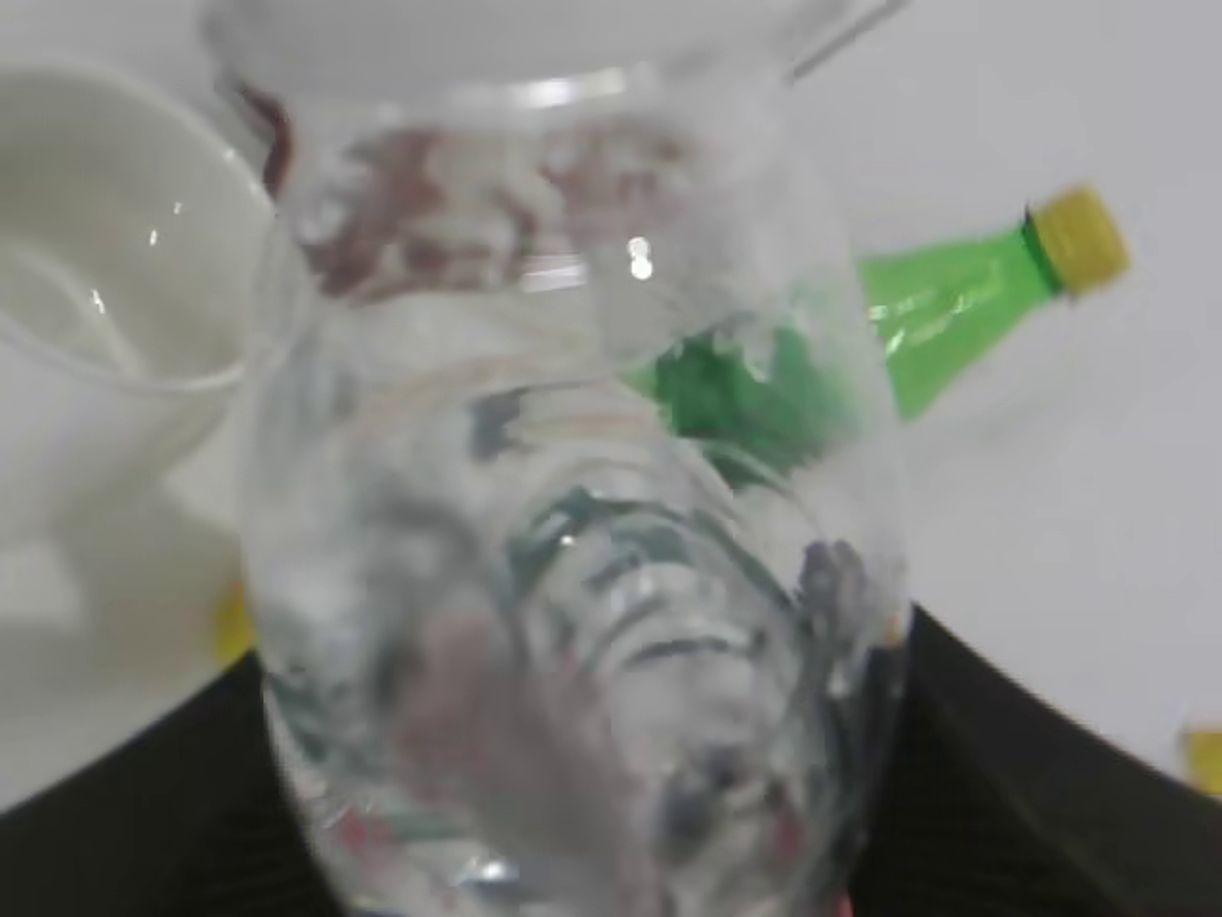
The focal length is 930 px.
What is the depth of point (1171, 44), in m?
0.374
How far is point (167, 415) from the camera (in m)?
0.231
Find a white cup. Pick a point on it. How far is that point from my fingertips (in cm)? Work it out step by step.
Where the fingertips would meet: at (606, 620), depth ≈ 12.1 cm
White cup: at (90, 253), depth ≈ 26.5 cm
Ahead = object depth − fingertip depth = 26.5 − 12.1 = 14.4 cm
Right of the fingertips ≈ -14.6 cm
Down from the fingertips ≈ -7.3 cm
Straight-line distance = √(ahead² + right² + down²) = √(14.4² + (-14.6)² + (-7.3)²) = 21.8 cm
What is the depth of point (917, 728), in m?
0.079
